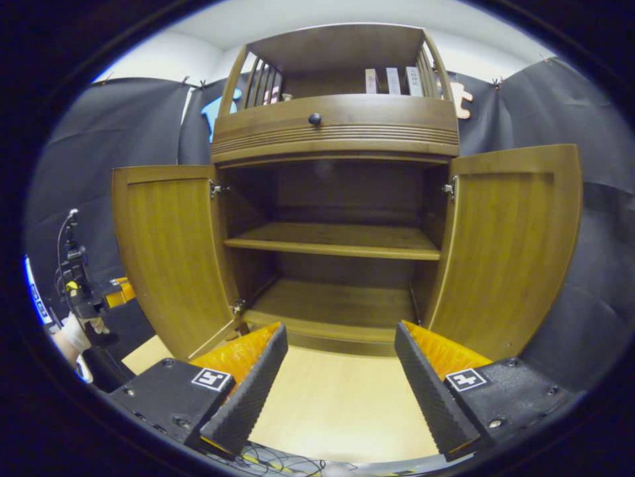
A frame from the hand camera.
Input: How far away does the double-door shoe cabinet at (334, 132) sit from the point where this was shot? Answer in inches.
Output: It's about 14.7 inches away.
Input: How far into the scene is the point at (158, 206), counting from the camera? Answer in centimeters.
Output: Looks like 36.0 centimeters.
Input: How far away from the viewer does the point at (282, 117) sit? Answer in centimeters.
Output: Looks like 39.1 centimeters.
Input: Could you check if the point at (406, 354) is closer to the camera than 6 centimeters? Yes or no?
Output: no
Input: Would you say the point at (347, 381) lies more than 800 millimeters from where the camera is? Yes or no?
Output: no
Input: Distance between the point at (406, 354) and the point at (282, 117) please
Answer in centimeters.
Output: I get 49.4 centimeters.
